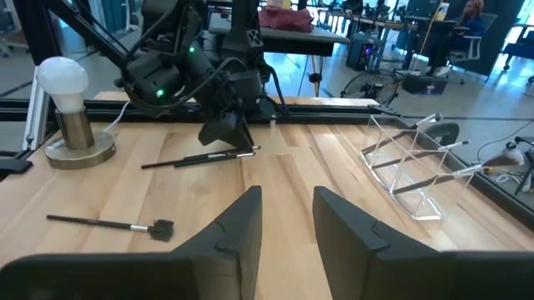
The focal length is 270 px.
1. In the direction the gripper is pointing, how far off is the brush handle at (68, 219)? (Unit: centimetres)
Only counting the approach direction, the brush handle at (68, 219) is forward of the fingertip plane by 17.2 centimetres.
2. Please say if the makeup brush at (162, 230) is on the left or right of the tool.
The makeup brush at (162, 230) lies to the gripper's left.
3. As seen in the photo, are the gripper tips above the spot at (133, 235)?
Yes.
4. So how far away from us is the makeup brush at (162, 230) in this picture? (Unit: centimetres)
The depth of the makeup brush at (162, 230) is 31.2 centimetres.
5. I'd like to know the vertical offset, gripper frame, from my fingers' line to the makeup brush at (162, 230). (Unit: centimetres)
In the eye-in-hand camera, the up/down gap between the gripper's aim and the makeup brush at (162, 230) is 13.9 centimetres down.
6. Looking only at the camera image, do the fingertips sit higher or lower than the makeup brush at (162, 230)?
The fingertips are higher in the camera image.
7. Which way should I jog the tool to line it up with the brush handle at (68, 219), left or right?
Relative to my fingers, the brush handle at (68, 219) is on my left.
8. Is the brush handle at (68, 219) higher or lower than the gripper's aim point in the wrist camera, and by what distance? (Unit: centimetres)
On the wrist cam picture, the brush handle at (68, 219) is away from where the fingers aim, vertically, by 13.1 centimetres down.
